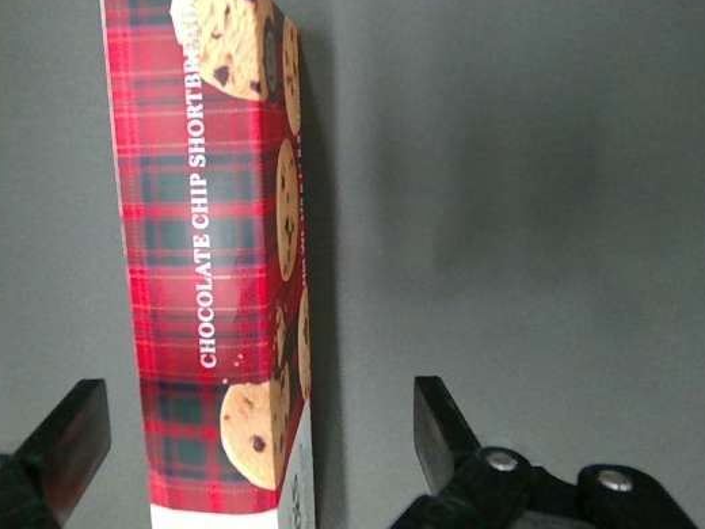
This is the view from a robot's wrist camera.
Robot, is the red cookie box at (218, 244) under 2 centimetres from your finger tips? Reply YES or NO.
NO

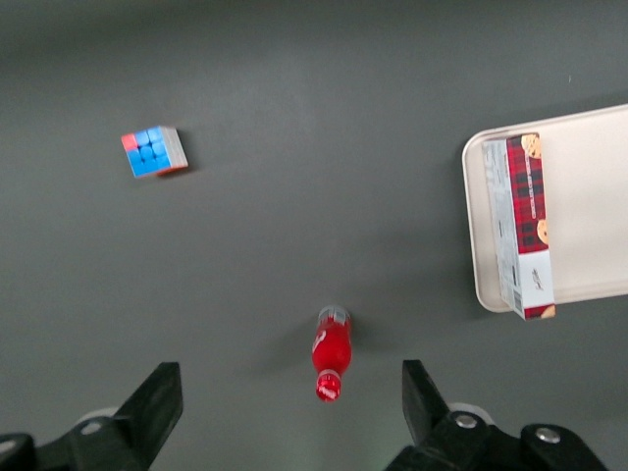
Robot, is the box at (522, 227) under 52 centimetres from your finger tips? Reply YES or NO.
YES

